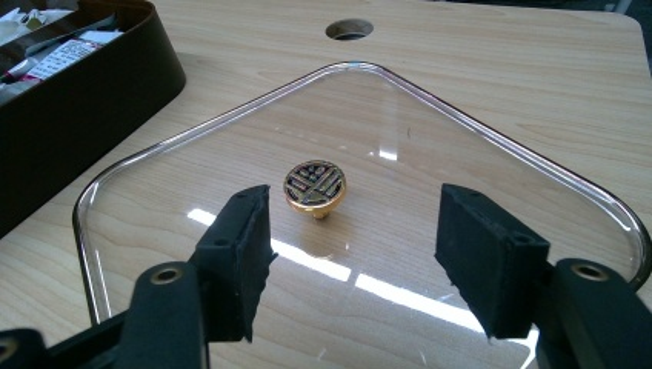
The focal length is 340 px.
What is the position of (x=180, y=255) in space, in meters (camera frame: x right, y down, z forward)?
(-0.081, 0.040, 0.187)

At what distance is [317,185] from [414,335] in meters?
0.083

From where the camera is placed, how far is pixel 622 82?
24.6 centimetres

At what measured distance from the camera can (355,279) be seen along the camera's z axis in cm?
16.7

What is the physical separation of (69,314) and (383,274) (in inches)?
6.39

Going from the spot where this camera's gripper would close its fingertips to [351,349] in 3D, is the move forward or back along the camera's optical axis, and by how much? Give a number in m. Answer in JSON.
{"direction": "forward", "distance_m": 0.033}

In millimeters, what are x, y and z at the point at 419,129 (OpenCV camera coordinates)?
(66, -38, 235)

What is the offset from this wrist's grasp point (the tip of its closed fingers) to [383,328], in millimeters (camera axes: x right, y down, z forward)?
(17, 59, 38)

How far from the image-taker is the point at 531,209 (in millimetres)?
183

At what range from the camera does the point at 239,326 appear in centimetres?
7.2

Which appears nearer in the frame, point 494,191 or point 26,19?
point 494,191

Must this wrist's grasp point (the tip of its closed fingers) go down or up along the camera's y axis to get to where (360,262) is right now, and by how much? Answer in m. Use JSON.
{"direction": "down", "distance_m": 0.034}

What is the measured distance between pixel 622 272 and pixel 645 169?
3.07 inches

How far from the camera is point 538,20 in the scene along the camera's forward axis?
0.320 meters

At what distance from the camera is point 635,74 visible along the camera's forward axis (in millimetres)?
251

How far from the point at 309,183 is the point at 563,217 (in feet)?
0.449

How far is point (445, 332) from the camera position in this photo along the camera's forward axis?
0.481 feet

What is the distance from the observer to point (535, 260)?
0.226 ft

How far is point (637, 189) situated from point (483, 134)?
8.6 cm

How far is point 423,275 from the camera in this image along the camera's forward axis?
165 millimetres

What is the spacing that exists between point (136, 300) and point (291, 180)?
12.1 centimetres

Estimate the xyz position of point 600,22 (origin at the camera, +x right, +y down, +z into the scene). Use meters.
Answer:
(0.253, -0.149, 0.306)

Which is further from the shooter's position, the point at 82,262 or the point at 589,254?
the point at 82,262

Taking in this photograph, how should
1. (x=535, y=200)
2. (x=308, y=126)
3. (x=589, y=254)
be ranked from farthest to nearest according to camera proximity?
(x=308, y=126)
(x=535, y=200)
(x=589, y=254)

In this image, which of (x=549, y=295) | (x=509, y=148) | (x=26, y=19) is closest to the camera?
(x=549, y=295)

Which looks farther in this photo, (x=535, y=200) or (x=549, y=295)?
(x=535, y=200)

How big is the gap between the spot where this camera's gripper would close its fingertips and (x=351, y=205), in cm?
8.7
